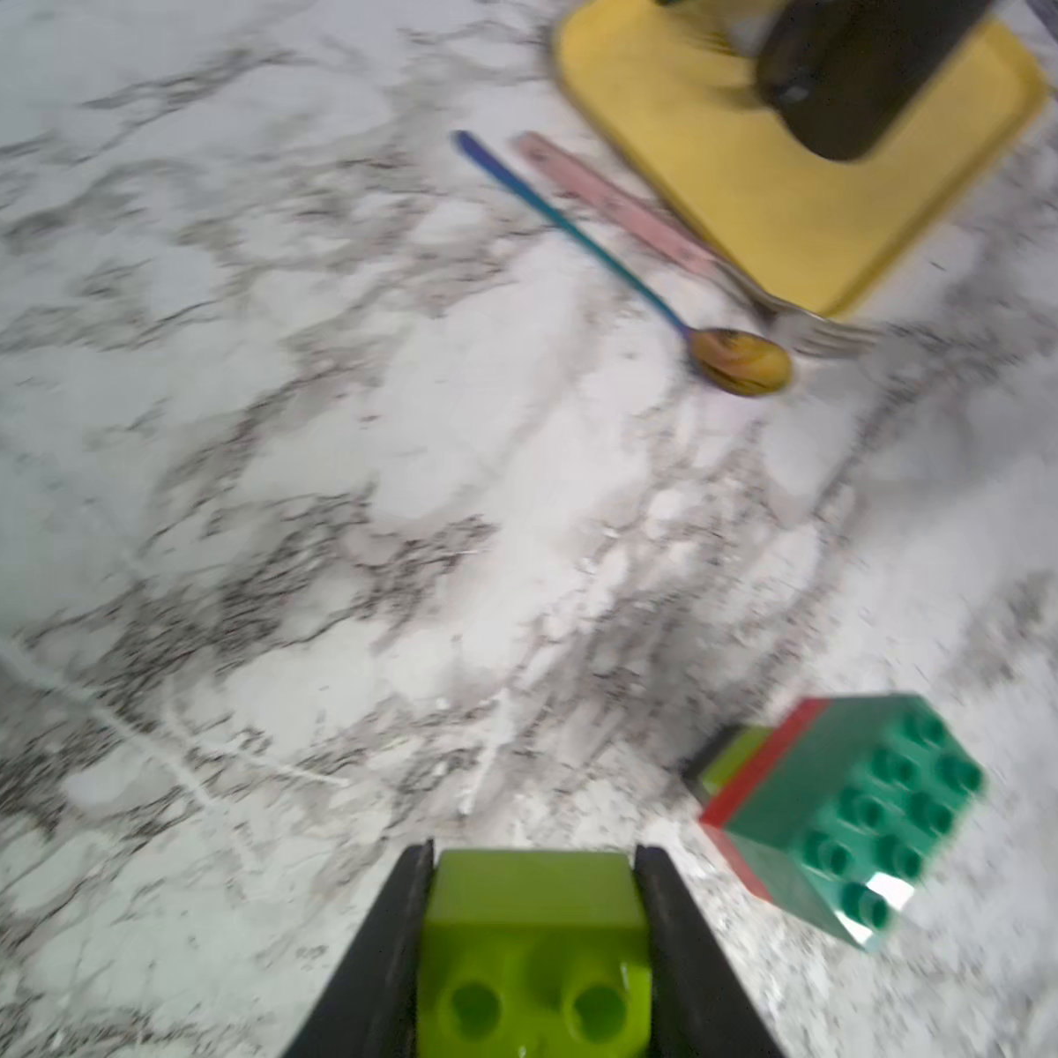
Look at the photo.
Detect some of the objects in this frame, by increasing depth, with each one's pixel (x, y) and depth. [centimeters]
- red toy block: [718, 813]; 20.2 cm
- spoon with blue handle: [739, 362]; 28.6 cm
- fork with pink handle: [804, 331]; 31.7 cm
- yellow tray: [818, 234]; 33.1 cm

